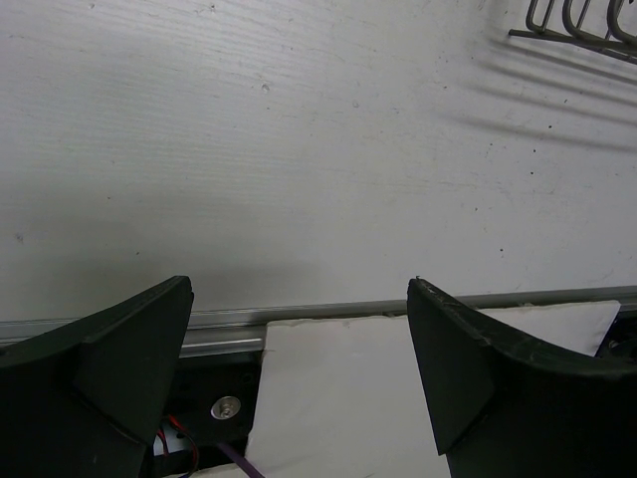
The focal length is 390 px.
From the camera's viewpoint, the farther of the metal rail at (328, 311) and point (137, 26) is the metal rail at (328, 311).
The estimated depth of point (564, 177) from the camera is 318 millimeters.
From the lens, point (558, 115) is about 288 millimeters away.
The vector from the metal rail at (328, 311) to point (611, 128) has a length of 277 millimeters.
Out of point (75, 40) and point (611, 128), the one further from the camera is point (611, 128).
